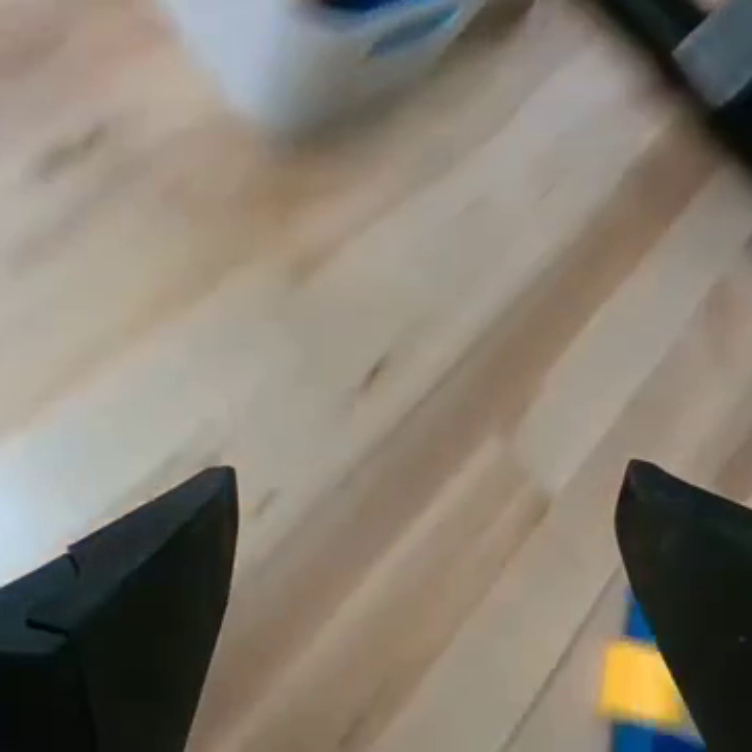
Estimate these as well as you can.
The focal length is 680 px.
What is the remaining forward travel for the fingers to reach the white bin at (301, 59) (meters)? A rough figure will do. Approx. 0.19 meters.
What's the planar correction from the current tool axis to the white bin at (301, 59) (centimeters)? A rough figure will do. 3 centimeters left and 8 centimeters up.
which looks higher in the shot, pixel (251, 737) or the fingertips The fingertips.
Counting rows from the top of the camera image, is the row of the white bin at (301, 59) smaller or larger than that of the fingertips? Smaller.
